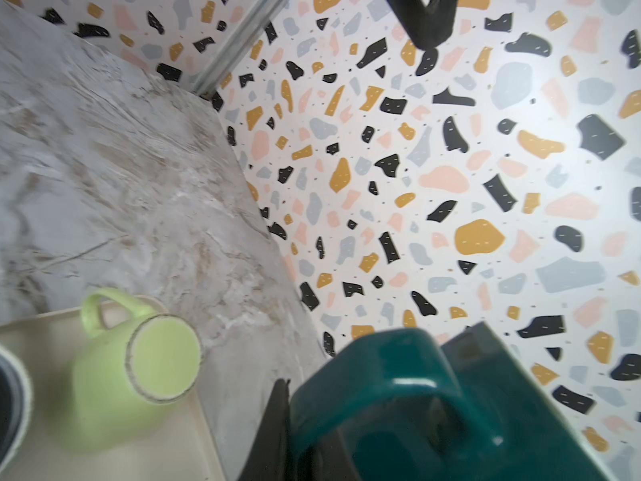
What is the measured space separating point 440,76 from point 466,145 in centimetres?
11.5

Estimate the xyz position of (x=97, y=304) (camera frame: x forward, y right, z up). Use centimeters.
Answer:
(23.9, -21.3, -5.6)

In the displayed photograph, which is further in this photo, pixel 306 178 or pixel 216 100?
pixel 216 100

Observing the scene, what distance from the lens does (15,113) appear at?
0.26 meters

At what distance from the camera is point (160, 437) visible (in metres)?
0.24

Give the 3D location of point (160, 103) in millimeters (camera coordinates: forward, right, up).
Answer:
(470, -295, 235)

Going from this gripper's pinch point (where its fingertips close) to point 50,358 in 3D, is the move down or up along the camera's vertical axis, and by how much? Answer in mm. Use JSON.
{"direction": "down", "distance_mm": 41}

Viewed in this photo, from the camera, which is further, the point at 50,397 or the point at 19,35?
the point at 19,35

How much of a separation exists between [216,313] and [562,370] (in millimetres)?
507

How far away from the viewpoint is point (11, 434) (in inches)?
4.57

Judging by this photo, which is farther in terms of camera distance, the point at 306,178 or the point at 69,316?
the point at 306,178

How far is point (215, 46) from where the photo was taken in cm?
58.4

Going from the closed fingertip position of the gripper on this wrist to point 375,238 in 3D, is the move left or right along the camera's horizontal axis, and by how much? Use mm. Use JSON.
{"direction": "right", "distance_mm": 111}

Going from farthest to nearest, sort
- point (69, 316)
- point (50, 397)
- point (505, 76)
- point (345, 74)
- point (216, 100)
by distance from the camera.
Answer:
point (216, 100) → point (345, 74) → point (505, 76) → point (69, 316) → point (50, 397)

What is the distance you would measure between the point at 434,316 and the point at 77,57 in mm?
679

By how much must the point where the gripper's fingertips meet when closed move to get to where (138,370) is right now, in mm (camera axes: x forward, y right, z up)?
(69, -108, -28)

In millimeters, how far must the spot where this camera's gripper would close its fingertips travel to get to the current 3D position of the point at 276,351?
359

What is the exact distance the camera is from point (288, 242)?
595 mm

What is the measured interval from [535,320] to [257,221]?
1.616ft

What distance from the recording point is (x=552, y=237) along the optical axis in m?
0.42

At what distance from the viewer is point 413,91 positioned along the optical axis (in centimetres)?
47.8

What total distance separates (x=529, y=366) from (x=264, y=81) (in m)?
0.69

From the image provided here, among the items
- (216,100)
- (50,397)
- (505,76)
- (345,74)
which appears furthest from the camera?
(216,100)

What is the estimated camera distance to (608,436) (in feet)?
1.35

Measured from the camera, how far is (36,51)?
1.032ft

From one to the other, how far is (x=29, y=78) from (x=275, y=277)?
42.2 cm

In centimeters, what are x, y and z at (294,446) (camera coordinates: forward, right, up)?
(6.8, -0.7, -4.8)
